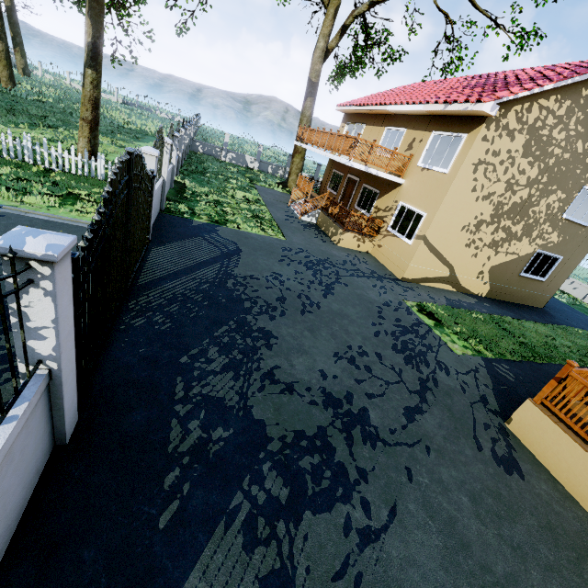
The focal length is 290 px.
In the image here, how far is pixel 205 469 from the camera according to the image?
371cm

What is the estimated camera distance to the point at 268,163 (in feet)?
97.2

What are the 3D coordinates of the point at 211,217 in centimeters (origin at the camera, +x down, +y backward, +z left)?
(-328, -1258, 352)

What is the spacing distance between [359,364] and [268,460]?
325 cm

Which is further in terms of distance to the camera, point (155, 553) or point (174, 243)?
point (174, 243)

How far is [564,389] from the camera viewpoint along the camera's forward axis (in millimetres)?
5977

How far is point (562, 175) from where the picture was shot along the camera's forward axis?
1215 centimetres

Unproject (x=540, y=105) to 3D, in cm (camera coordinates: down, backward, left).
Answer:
(-664, -1034, -868)

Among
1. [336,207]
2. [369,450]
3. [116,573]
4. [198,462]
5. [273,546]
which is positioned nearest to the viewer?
[116,573]

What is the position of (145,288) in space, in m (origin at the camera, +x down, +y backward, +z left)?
(-0.11, -6.65, 3.36)

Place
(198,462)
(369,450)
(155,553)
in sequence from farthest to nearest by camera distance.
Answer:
(369,450) → (198,462) → (155,553)

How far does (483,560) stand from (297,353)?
408 cm

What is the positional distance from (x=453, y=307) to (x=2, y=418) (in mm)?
13095

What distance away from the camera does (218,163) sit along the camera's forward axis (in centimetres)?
2625

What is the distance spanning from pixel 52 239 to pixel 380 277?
452 inches

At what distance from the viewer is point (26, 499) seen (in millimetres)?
2889

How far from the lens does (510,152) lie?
11008 millimetres

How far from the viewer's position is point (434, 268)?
1309cm

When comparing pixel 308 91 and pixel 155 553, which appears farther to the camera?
pixel 308 91

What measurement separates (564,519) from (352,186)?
17179mm

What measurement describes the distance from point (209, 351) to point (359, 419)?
9.89 ft

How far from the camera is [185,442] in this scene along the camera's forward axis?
3.93 meters

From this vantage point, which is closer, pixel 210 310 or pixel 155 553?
pixel 155 553
